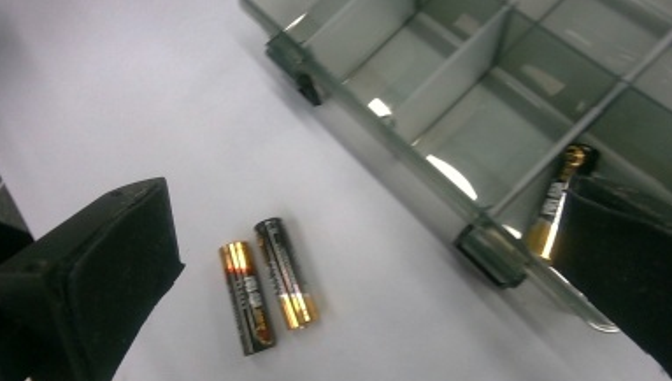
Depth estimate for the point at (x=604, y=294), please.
The z-distance from the camera to the point at (x=604, y=294) is 0.075 m.

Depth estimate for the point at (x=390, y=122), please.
The z-distance from the camera to the point at (x=390, y=122) is 0.138 m.

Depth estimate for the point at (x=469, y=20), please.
The z-distance from the camera to the point at (x=469, y=20) is 0.173 m.

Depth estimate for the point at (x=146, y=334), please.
The z-distance from the camera to the point at (x=146, y=334) is 0.183 m.

